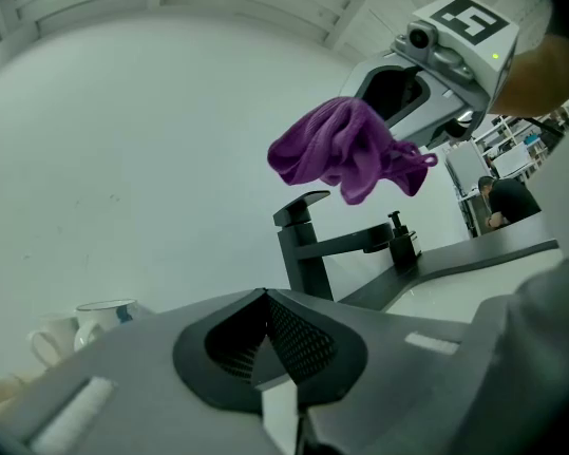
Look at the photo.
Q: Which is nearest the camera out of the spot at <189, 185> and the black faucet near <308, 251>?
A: The nearer one is the black faucet near <308, 251>.
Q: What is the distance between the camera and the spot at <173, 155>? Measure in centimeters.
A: 22.6 cm or so.
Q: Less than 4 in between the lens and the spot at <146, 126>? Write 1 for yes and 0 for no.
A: 0
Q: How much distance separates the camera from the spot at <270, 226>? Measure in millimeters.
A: About 280 mm.
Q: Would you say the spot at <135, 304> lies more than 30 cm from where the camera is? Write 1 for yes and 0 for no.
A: 0
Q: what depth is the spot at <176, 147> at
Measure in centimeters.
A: 23.1 cm from the camera.
